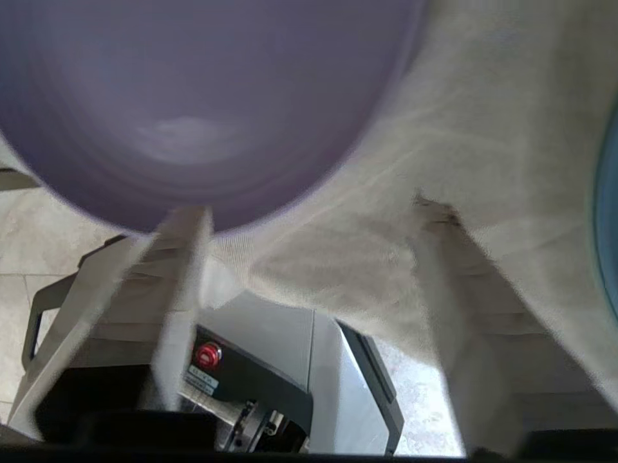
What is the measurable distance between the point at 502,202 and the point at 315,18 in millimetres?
92

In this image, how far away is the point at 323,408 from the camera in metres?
0.445

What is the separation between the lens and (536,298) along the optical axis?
0.490ft

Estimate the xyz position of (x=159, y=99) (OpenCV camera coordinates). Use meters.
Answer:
(-0.065, -0.057, 0.175)

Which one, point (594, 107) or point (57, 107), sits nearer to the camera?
point (594, 107)

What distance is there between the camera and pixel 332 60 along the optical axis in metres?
0.152

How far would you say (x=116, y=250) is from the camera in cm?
49.5

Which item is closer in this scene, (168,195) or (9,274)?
(168,195)

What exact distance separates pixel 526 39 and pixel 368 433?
413mm

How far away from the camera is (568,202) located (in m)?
0.136

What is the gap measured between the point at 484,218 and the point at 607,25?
0.065 meters

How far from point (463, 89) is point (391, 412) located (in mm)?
411

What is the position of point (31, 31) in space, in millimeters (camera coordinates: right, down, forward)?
(-125, -90, 176)

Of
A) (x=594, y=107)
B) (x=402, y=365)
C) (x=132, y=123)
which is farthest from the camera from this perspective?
(x=402, y=365)

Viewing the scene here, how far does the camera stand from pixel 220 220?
0.573 ft

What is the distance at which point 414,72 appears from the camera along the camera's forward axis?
0.467ft

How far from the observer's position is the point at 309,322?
0.449 meters
